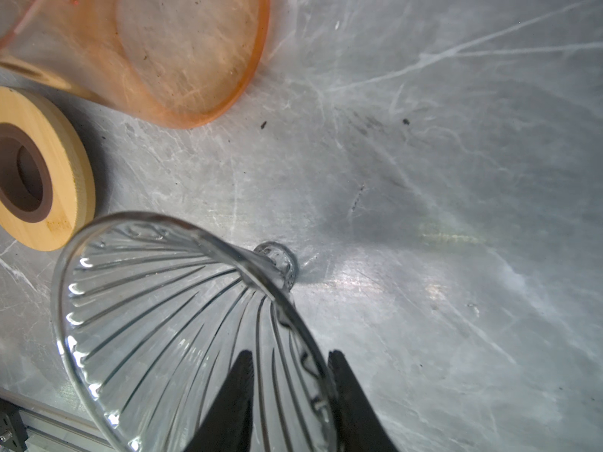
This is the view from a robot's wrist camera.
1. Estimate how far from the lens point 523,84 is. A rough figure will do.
0.10 m.
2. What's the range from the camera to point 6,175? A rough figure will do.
0.17 m.
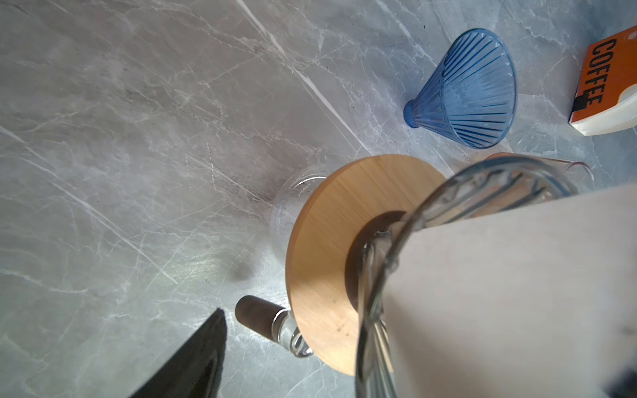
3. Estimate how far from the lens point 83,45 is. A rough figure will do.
0.17 m.
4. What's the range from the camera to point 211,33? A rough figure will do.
0.20 m.
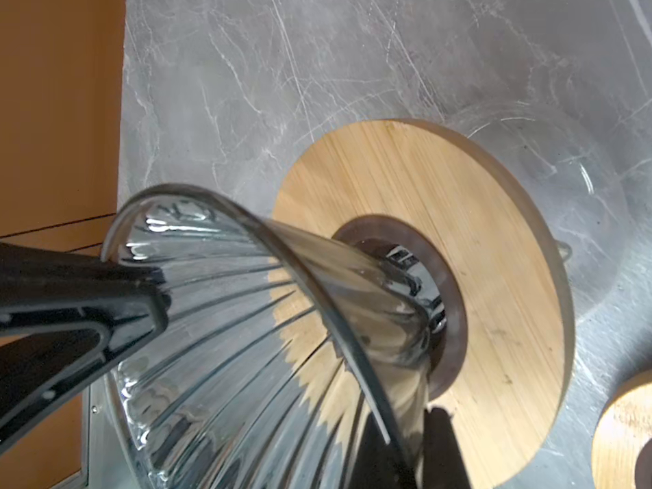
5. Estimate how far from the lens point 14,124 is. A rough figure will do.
0.52 m.
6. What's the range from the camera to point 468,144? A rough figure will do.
0.13 m.
